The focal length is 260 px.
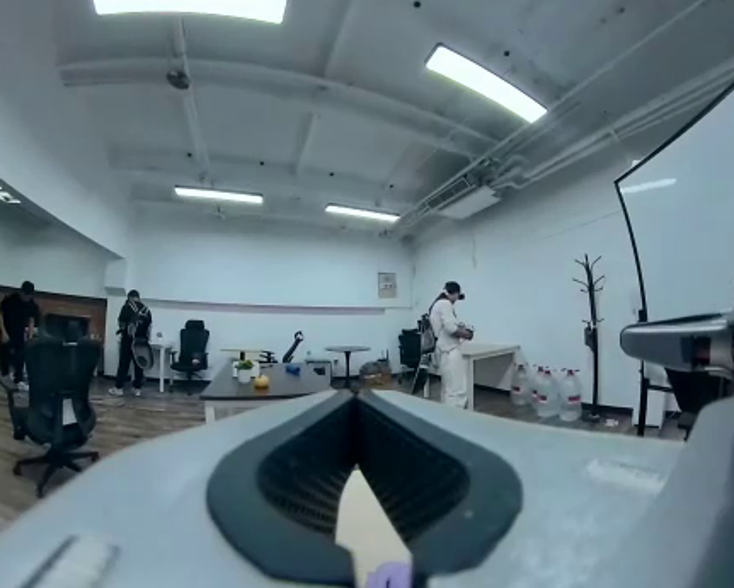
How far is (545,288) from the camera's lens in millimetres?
2939

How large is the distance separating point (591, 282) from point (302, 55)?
12.207ft

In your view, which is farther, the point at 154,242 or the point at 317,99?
the point at 154,242

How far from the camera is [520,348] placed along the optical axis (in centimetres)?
328.7

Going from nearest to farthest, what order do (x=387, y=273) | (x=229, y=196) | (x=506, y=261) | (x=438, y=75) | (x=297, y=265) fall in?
(x=438, y=75), (x=229, y=196), (x=506, y=261), (x=297, y=265), (x=387, y=273)

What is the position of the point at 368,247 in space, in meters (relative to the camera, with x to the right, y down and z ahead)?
(0.041, -0.962, 5.329)

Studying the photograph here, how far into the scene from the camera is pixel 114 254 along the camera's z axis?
310.5cm

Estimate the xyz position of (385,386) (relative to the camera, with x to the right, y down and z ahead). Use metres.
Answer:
(0.347, 1.682, 4.628)

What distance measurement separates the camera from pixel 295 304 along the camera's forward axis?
4640 mm

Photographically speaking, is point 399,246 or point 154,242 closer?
point 154,242

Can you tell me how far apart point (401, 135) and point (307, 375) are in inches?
116.78

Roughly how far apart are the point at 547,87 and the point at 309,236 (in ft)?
14.429

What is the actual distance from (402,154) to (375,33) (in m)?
1.738

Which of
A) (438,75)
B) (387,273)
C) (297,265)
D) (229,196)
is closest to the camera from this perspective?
(438,75)

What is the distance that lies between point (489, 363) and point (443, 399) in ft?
5.529

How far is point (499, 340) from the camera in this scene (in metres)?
3.619

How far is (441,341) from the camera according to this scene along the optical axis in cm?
268.6

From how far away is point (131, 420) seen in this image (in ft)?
6.745

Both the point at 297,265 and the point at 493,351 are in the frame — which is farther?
the point at 297,265

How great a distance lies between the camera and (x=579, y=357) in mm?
2476

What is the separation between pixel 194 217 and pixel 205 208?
289mm

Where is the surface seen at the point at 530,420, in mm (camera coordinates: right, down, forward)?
(1816, 1433, 2521)

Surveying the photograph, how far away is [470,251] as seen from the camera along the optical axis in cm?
416.3
